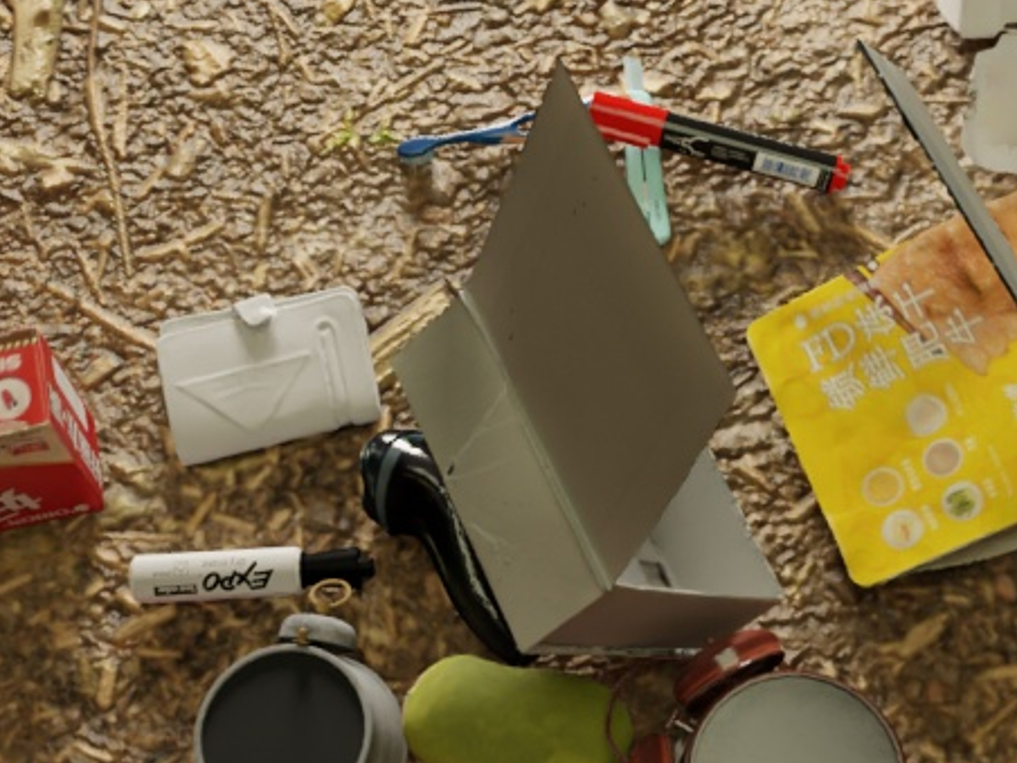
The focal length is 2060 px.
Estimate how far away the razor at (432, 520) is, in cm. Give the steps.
Edge pixels: (387, 430), (504, 664)
Actual size across the view ~ 13.4 cm
Size in the image = sqrt((504 - 387)**2 + (664 - 430)**2) = 262 px
Depth = focal length * actual size / size in the image = 2060 * 13.4 / 262 = 105.4 cm
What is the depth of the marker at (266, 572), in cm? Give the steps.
Edge pixels: (128, 580), (376, 566)
Actual size across the view ~ 12.9 cm
Size in the image = sqrt((376 - 128)**2 + (580 - 566)**2) = 248 px
Depth = focal length * actual size / size in the image = 2060 * 12.9 / 248 = 107.2 cm
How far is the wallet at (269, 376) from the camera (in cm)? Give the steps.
Edge pixels: (163, 396), (368, 346)
Actual size across the view ~ 11.4 cm
Size in the image = sqrt((368 - 163)**2 + (396 - 346)**2) = 211 px
Depth = focal length * actual size / size in the image = 2060 * 11.4 / 211 = 111.3 cm
